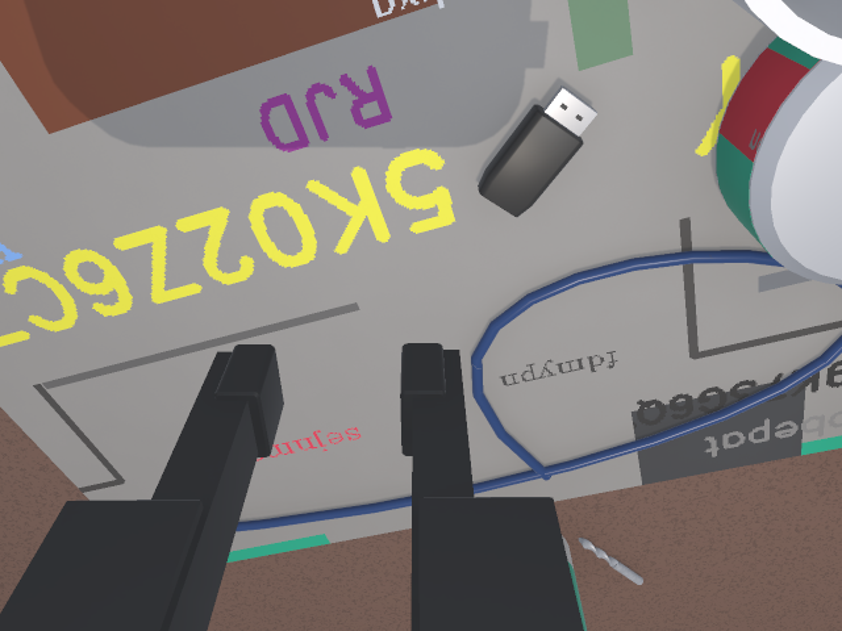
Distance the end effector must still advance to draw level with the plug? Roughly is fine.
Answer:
9 centimeters.
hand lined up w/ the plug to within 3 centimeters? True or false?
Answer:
False.
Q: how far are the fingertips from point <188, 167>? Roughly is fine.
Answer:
12 centimeters.
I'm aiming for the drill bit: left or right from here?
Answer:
Right.
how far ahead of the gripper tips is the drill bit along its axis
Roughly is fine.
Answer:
11 centimeters.
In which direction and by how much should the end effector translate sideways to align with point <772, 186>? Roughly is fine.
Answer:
Right: 12 centimeters.
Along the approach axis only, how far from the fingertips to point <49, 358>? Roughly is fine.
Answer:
11 centimeters.
